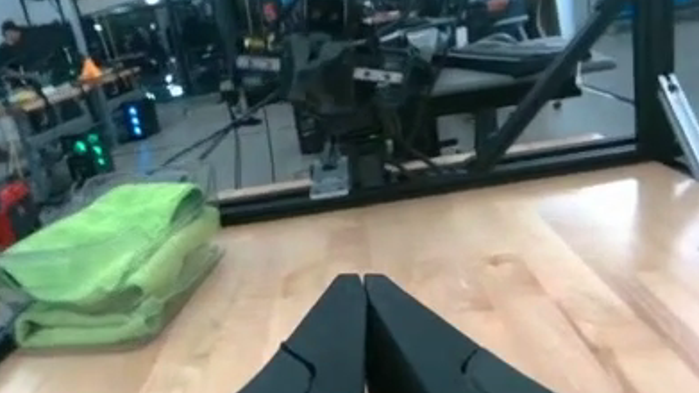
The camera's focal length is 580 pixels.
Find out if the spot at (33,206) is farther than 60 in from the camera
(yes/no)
yes
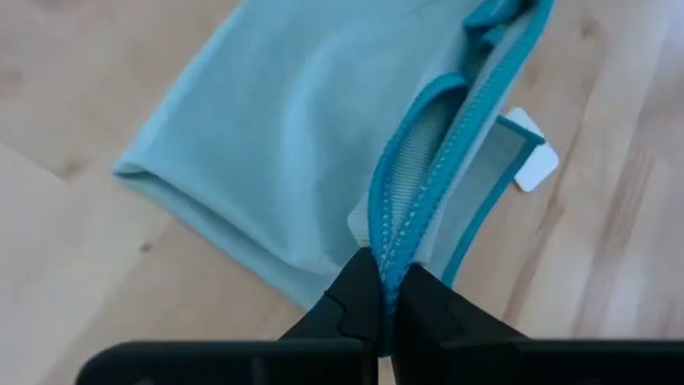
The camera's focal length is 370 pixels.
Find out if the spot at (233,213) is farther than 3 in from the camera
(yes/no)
yes
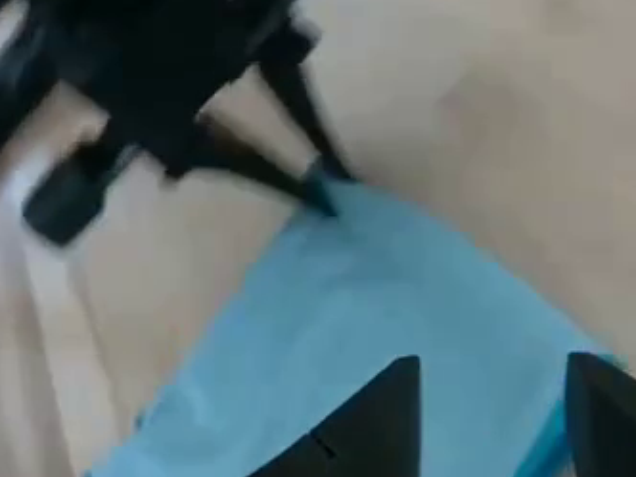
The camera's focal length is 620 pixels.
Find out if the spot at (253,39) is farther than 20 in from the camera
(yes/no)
no
